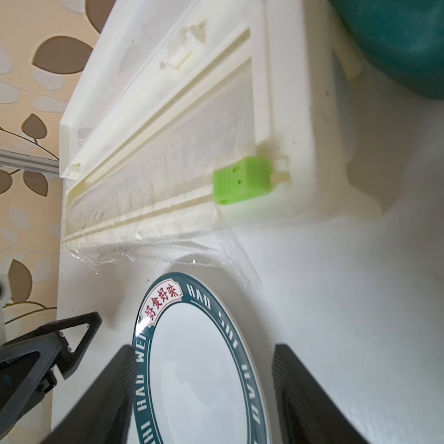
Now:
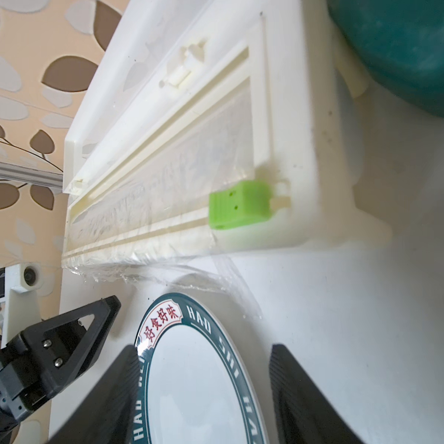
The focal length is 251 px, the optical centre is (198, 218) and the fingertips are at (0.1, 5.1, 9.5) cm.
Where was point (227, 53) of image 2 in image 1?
[228, 34]
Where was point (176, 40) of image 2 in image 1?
[176, 21]
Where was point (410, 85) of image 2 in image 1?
[401, 66]
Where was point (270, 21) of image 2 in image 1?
[271, 3]
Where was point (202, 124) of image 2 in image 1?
[203, 105]
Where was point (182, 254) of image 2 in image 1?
[186, 231]
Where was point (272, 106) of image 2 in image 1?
[274, 88]
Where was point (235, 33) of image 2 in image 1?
[236, 14]
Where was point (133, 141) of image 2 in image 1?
[133, 124]
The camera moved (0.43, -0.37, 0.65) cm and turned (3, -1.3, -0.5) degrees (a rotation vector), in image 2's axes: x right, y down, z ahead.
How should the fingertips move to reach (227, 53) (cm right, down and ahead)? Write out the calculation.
In image 1: (228, 34)
Lens distortion: small
Corrected for the turn = (228, 34) rotated by (-3, 1.3, 0.5) degrees = (234, 53)
Disparity in x = 234 - 227 = 7 px, too small to triangulate
Depth by eye ≈ 10.6 cm
Right of the camera ≈ 1.2 cm
Down from the camera ≈ -6.5 cm
Offset = (right, down, depth) - fingertips = (1.2, -6.5, 10.6) - (0.1, 5.1, 9.5) = (1.1, -11.6, 1.1) cm
Would closing now pinch that exact spot? no
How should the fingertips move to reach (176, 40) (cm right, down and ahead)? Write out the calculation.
In image 1: (176, 21)
Lens distortion: small
Corrected for the turn = (176, 21) rotated by (-3, 1.3, 0.5) degrees = (184, 42)
Disparity in x = 184 - 176 = 8 px, too small to triangulate
Depth by eye ≈ 13.4 cm
Right of the camera ≈ -1.2 cm
Down from the camera ≈ -8.9 cm
Offset = (right, down, depth) - fingertips = (-1.2, -8.9, 13.4) - (0.1, 5.1, 9.5) = (-1.3, -14.0, 3.9) cm
Would closing now pinch that exact spot? no
